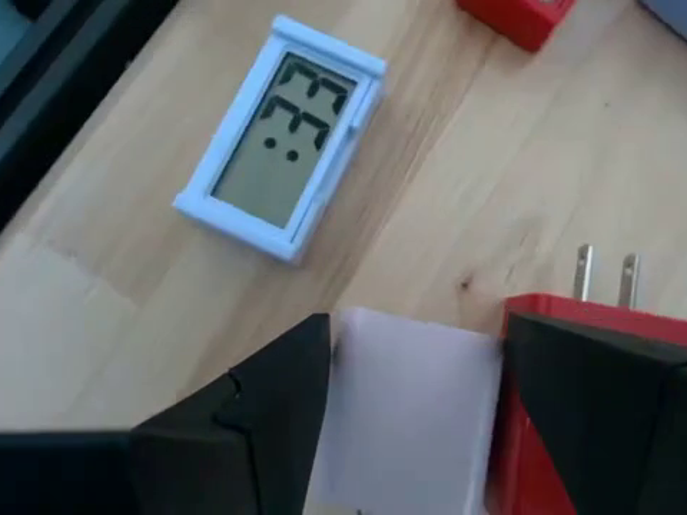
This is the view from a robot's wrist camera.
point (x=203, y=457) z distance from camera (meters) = 0.048
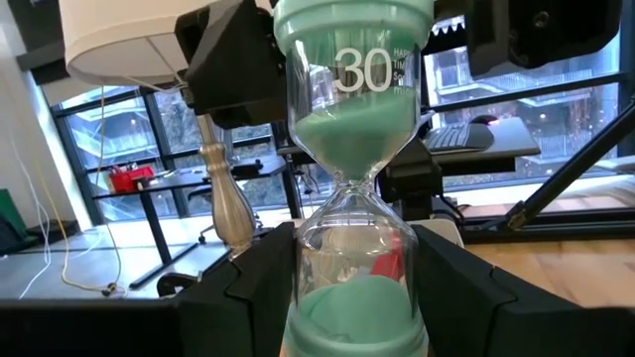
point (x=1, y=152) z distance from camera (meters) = 4.008
